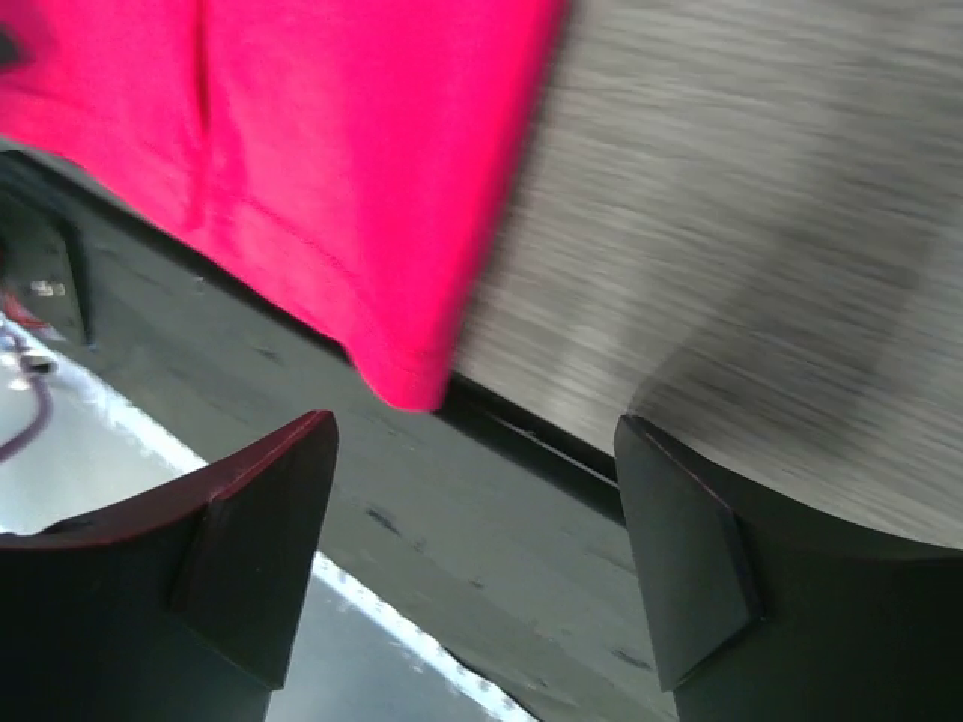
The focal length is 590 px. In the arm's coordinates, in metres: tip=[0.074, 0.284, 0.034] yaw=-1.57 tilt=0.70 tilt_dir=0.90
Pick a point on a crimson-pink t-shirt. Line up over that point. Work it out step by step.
Crimson-pink t-shirt: at (322, 143)
Going straight down, the gripper lands at: (521, 392)
Offset right in the image ≈ -0.063 m
Offset up in the image ≈ 0.064 m
Image right, in the arm's axes = (cos(yaw), sin(yaw)) = (cos(-1.57), sin(-1.57)) = (0.001, -1.000)
Image up, in the arm's axes = (-sin(yaw), cos(yaw)) = (1.000, 0.001)
Move = offset right × image right + offset up × image up = -0.063 × (0.001, -1.000) + 0.064 × (1.000, 0.001) = (0.064, 0.063) m
Goal = tip + move = (0.074, 0.284) + (0.064, 0.063) = (0.138, 0.347) m
Distance to move = √(0.064² + 0.063²) = 0.090 m
Lined up before the move (within 0.02 m)? 0.090 ≥ 0.02, so no
